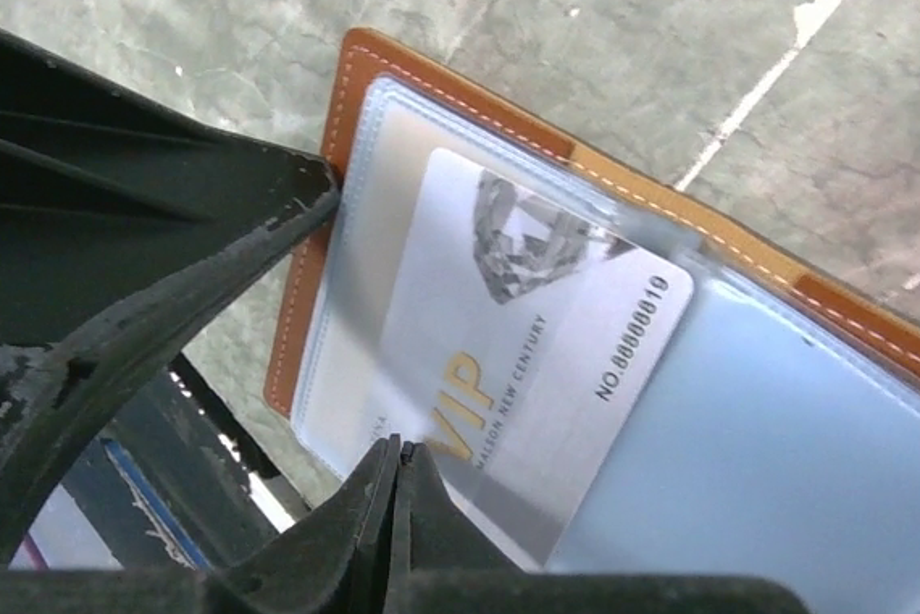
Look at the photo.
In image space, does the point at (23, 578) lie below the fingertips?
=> yes
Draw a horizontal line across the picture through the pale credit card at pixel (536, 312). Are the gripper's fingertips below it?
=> yes
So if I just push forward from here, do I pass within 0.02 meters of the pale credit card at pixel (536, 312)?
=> no
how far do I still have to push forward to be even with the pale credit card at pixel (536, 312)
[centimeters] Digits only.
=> 1.0
